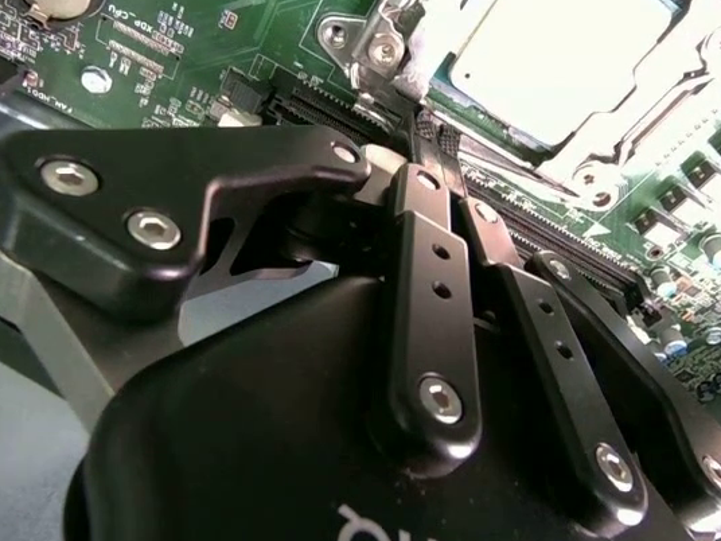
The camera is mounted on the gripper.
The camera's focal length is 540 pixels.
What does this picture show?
A black multi-fingered robot hand reaches toward a slot on a green computer motherboard, beside a metal-framed processor socket.
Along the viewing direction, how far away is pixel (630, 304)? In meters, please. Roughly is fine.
Approx. 0.18 metres
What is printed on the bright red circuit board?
The circuit board is green, not red.
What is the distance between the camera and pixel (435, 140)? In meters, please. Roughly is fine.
Approx. 0.14 metres
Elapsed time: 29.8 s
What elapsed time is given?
29.8 s
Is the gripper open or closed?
It looks closed, with its fingertips brought together near the slot.
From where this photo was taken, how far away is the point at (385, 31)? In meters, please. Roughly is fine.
Approx. 0.13 metres
